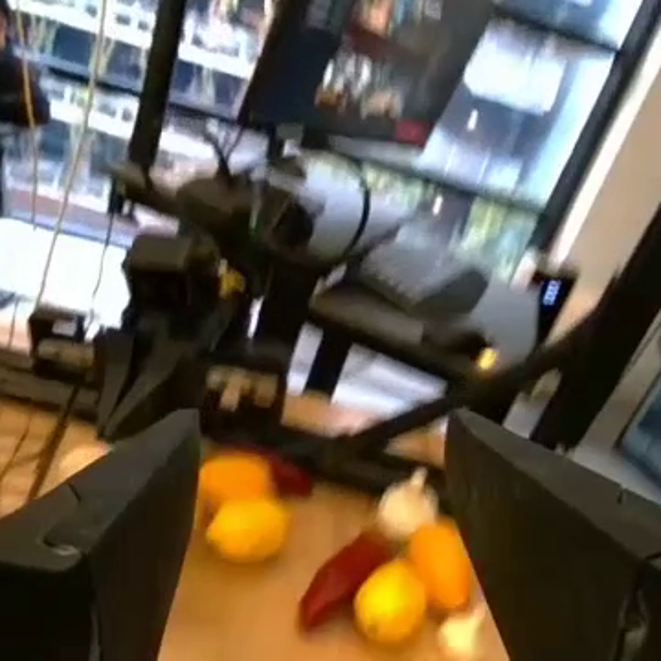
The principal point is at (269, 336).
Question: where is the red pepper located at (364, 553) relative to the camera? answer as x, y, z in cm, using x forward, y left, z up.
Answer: (47.7, -7.6, -17.5)

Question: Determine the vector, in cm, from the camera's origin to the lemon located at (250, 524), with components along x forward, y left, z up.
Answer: (46.4, 1.5, -14.7)

